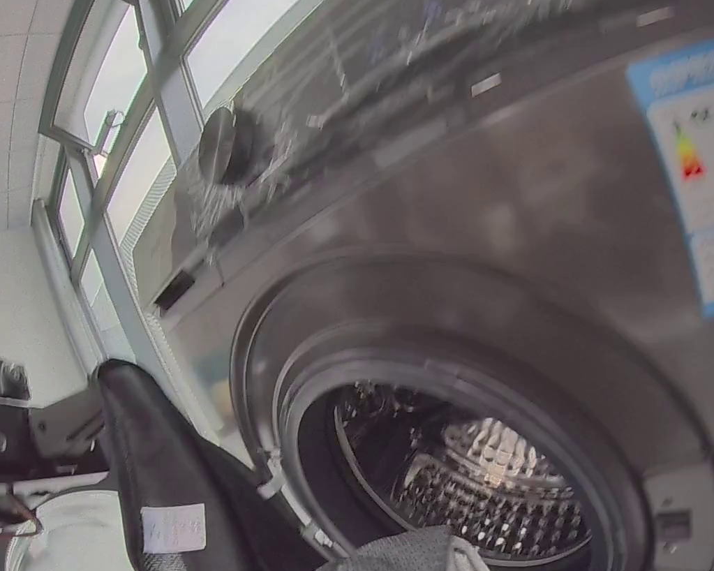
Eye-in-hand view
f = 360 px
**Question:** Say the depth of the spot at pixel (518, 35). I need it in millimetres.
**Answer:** Approx. 127 mm.

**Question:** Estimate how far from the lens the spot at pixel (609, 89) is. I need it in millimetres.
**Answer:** Approx. 115 mm.

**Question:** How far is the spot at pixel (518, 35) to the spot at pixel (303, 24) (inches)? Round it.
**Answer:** Approx. 5 in.

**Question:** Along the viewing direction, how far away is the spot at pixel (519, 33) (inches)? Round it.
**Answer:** Approx. 5 in.

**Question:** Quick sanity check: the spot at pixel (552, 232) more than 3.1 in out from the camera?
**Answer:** Yes.

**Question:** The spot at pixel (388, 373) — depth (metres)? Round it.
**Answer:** Approx. 0.23 m.

